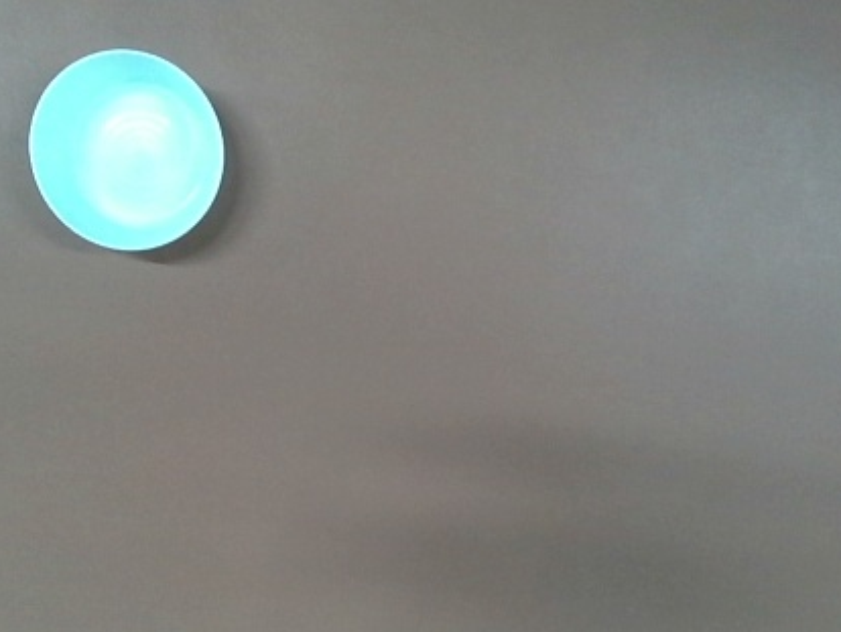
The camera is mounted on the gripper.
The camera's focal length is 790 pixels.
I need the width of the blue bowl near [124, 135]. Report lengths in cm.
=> ~12.2 cm
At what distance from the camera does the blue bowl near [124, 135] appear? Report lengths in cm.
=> ~52.0 cm
